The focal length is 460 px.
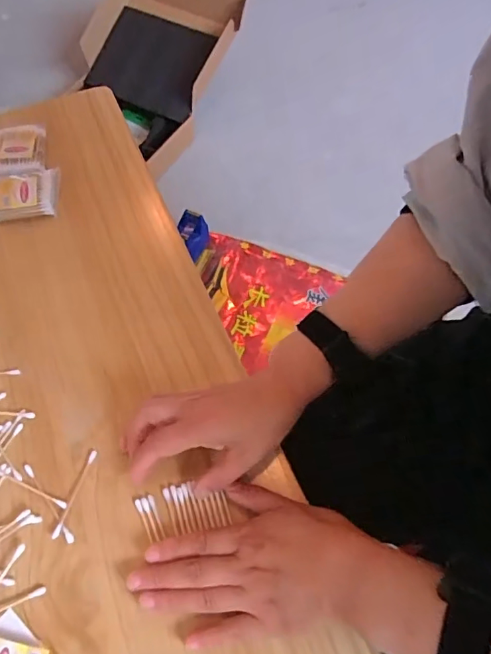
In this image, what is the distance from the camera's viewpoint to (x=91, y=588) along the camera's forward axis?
32.8 centimetres

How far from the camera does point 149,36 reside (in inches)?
52.69

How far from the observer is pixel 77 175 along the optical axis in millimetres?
516

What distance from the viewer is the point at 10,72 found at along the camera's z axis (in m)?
1.689

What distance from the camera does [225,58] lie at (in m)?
1.236

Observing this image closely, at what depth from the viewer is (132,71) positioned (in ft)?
4.397

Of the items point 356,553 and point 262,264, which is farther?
point 262,264

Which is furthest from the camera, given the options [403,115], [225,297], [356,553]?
[403,115]

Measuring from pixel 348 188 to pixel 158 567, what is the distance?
4.882 ft

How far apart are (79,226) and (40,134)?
14.6 cm

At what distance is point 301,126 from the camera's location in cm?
153.0

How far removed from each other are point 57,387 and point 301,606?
258mm

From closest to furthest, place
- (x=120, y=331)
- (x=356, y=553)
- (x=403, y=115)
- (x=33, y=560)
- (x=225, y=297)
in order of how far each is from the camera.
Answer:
(x=356, y=553)
(x=33, y=560)
(x=120, y=331)
(x=225, y=297)
(x=403, y=115)

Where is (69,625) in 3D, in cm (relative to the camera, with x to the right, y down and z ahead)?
(-12.8, 21.4, 31.5)

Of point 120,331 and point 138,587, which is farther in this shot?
point 120,331

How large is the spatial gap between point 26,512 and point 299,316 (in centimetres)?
79.6

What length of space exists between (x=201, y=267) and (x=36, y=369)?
0.719m

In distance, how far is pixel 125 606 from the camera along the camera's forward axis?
0.325 meters

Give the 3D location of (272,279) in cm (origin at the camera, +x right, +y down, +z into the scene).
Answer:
(5.0, -10.9, 109.8)

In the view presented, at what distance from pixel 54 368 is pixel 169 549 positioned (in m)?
0.190

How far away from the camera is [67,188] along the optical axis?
19.79 inches

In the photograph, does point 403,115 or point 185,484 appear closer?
point 185,484

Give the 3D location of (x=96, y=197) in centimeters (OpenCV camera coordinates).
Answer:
(-17.6, -14.9, 51.7)
